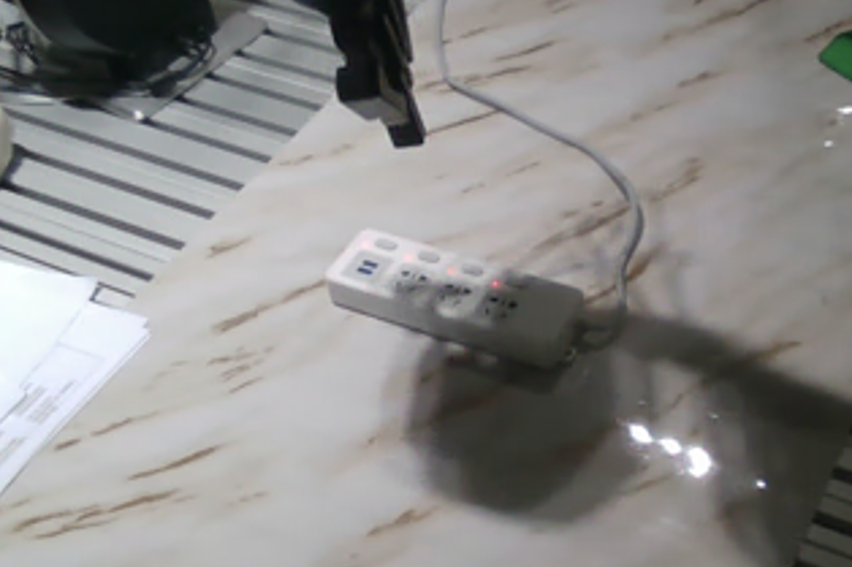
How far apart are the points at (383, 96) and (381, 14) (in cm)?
4.9
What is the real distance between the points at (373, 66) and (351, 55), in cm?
4.8
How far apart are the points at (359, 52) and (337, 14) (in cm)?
2.5
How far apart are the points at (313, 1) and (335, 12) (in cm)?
1.4
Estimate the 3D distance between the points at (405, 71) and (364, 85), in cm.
8.0
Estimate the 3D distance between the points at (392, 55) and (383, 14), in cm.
2.7
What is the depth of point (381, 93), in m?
0.757
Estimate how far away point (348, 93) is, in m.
0.750
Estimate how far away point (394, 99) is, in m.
0.782
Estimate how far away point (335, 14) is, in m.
0.735
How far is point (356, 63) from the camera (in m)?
0.745
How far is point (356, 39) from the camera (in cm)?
74.7
